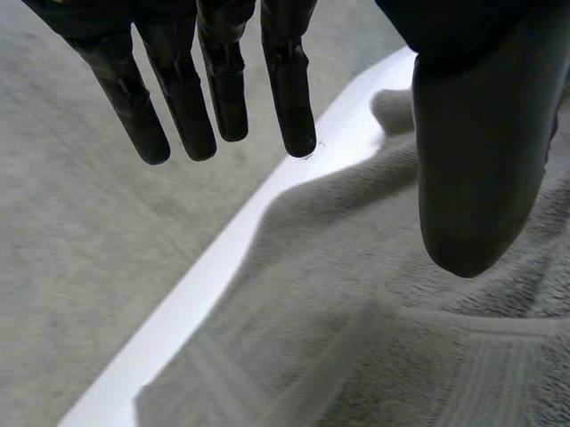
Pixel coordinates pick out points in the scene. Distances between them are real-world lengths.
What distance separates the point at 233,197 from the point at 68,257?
11.74 inches

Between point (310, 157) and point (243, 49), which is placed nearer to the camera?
point (310, 157)

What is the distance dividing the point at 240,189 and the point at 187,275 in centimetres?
20.2

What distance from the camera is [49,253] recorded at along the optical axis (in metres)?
0.51

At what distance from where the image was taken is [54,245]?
1.675ft

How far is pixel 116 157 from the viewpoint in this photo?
1.883 feet

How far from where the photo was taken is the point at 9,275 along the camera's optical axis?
1.563ft

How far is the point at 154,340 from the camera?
0.50 meters

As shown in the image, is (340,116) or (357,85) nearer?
(340,116)

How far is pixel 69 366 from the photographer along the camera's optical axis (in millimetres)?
503

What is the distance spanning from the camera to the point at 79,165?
542 millimetres

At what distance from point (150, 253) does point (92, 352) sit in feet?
0.56

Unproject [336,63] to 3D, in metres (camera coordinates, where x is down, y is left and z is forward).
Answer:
(-0.400, -0.131, 0.909)

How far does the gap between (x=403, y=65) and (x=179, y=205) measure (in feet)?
1.64

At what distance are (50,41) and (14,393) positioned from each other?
51.6 cm

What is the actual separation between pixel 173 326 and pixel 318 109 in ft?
1.97

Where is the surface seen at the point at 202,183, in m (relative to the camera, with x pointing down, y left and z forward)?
(-0.062, 0.156, 0.657)

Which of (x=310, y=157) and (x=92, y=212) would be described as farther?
(x=310, y=157)

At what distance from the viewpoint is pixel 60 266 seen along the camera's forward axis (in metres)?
0.51

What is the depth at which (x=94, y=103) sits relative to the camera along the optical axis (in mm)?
564

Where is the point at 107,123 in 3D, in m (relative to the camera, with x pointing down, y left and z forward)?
(-0.154, 0.294, 0.572)

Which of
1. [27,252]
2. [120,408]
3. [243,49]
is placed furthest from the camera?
[243,49]

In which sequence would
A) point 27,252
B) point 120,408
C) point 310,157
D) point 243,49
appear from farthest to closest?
point 243,49
point 310,157
point 27,252
point 120,408
